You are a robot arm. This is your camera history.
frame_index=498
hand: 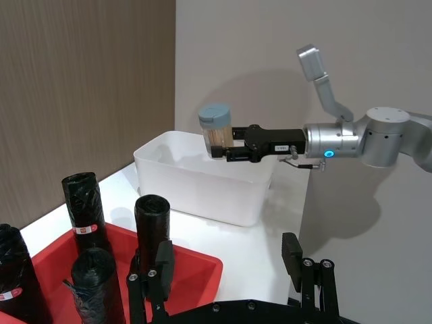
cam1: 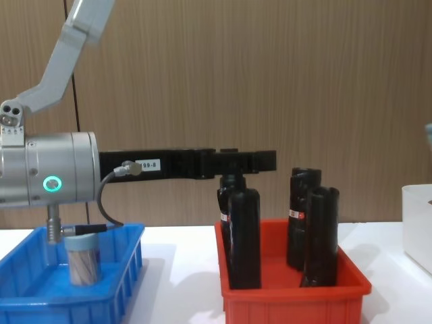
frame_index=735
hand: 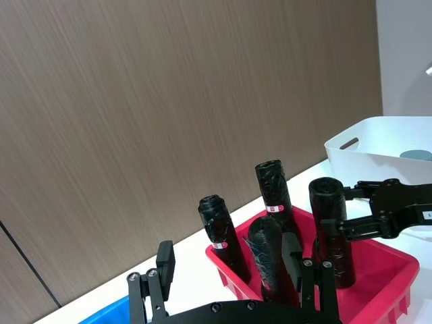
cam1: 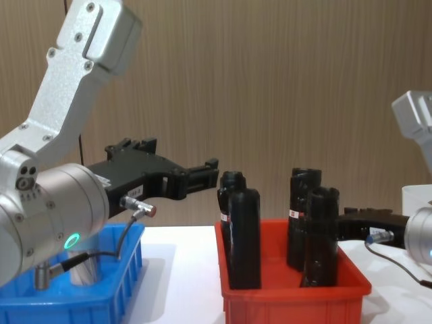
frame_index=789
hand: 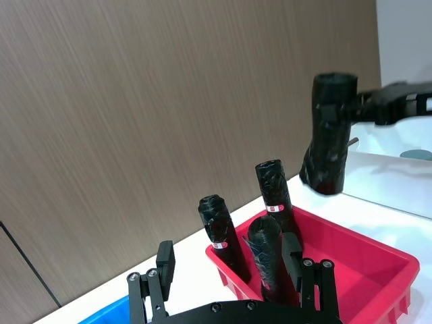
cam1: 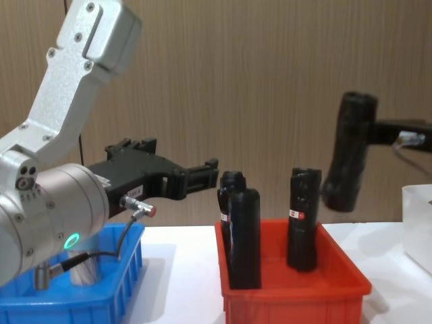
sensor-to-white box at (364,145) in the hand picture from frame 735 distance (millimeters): 644
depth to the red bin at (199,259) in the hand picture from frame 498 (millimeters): 380
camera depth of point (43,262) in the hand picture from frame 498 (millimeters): 357
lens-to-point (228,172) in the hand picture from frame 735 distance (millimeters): 629
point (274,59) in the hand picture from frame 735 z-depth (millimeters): 626
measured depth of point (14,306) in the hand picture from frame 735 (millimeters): 477
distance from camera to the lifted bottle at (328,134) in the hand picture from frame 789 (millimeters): 310
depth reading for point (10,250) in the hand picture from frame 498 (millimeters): 271
